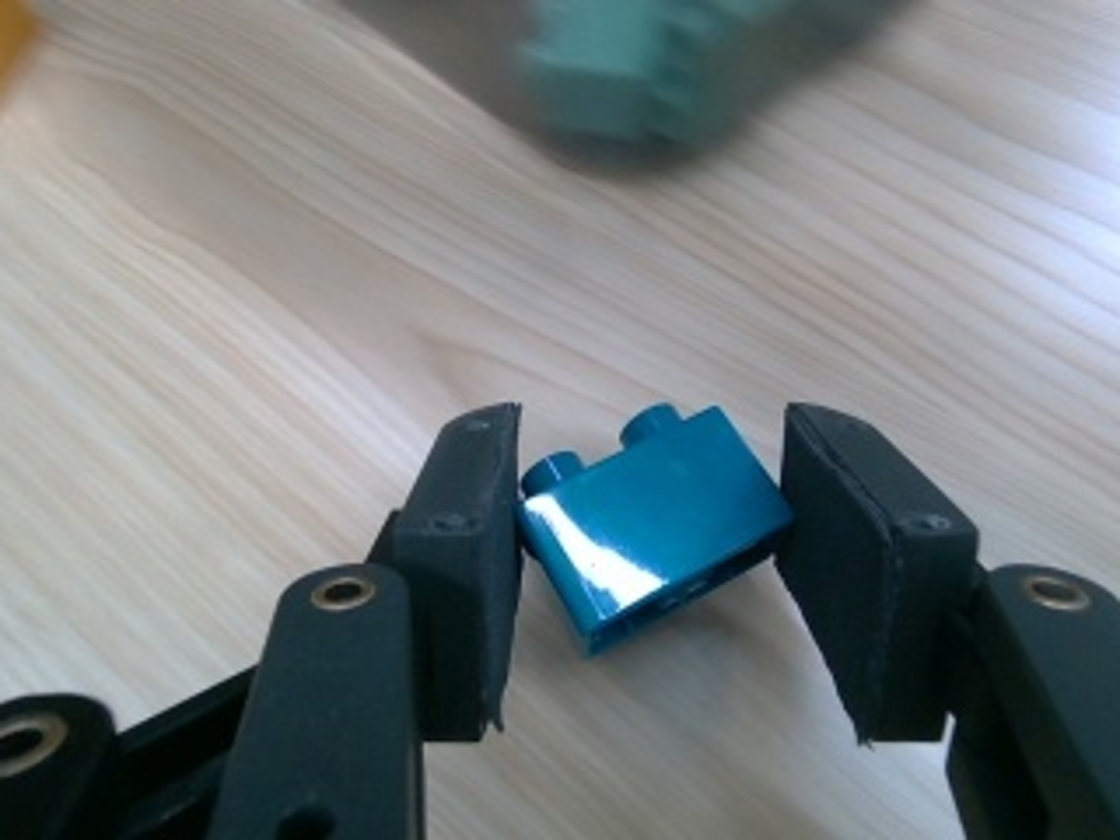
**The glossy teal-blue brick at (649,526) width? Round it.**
2 cm.

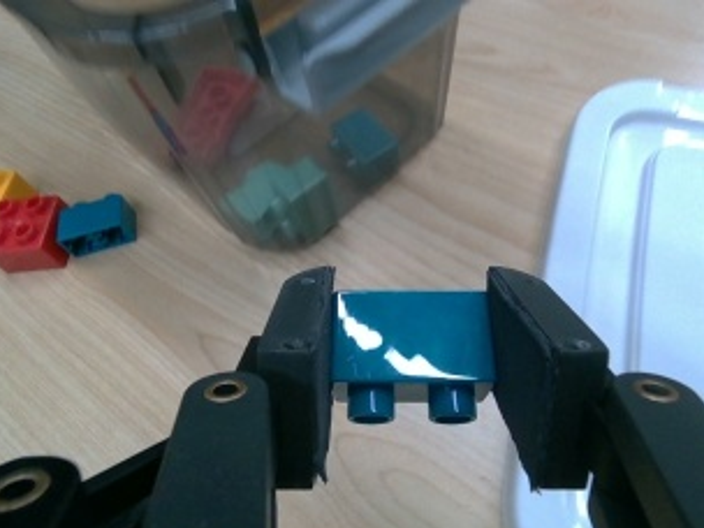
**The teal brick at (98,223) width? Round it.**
2 cm.

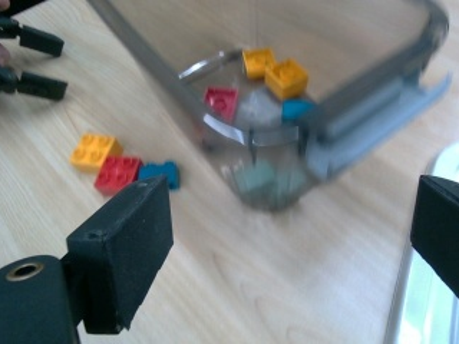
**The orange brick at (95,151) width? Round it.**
4 cm.

